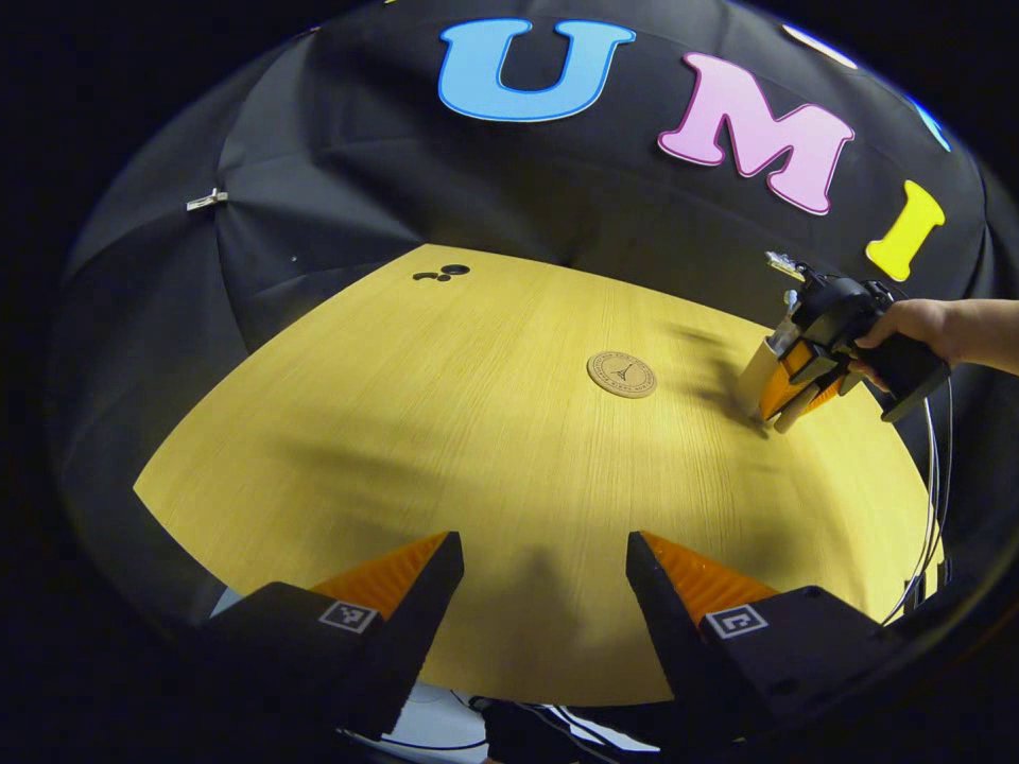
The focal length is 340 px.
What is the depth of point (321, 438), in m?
0.259
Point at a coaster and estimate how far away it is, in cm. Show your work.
Location: (621, 374)
Opposite edges: (587, 360), (655, 387)
Size in pixels = sqrt((655 - 587)**2 + (387 - 360)**2) = 73 px
Physical size ~ 9.6 cm
Distance from the camera = focal length * physical size / size in pixels = 340 * 9.6 / 73 = 44.7 cm
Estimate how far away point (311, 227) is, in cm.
49.5
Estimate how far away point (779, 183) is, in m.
0.402
